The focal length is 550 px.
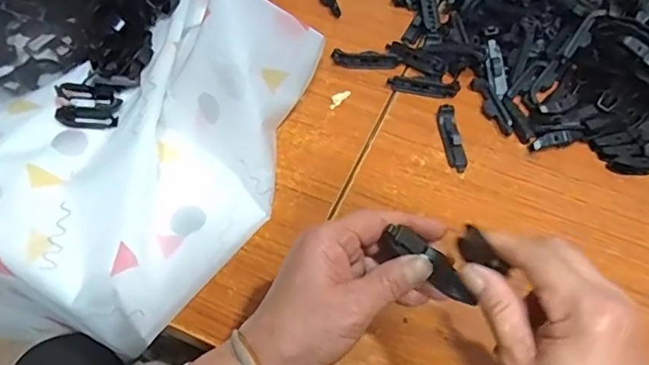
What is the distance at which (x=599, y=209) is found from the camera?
1.686 ft

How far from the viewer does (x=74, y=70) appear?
55.8 centimetres

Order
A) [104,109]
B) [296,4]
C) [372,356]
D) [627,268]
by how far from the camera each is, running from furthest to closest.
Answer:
1. [296,4]
2. [104,109]
3. [627,268]
4. [372,356]

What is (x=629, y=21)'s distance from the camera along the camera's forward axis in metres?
0.58

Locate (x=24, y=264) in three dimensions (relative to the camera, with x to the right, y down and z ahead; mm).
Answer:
(-248, 68, 452)

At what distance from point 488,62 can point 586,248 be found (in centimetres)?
21.4

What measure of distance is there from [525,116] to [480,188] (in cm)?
10.5

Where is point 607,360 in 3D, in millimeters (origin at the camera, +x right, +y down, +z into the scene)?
(133, 83, 256)

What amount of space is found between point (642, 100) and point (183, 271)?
489 mm

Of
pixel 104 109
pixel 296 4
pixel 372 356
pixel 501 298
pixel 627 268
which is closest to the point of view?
pixel 501 298

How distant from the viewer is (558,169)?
53.9cm

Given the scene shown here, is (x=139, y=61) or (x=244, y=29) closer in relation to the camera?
(x=244, y=29)

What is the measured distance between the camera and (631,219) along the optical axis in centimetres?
50.7

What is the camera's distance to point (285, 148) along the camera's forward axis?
53.6 centimetres

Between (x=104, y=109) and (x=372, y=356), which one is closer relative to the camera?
(x=372, y=356)

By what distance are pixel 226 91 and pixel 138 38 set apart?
165 millimetres

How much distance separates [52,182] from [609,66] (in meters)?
0.57

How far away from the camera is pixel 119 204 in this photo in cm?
47.3

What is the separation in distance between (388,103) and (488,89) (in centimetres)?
10.7

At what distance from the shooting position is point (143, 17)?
1.880ft

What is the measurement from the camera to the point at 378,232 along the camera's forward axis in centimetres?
34.1

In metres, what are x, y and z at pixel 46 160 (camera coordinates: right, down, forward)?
(-0.258, -0.021, 0.507)

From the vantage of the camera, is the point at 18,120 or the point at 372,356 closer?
the point at 372,356
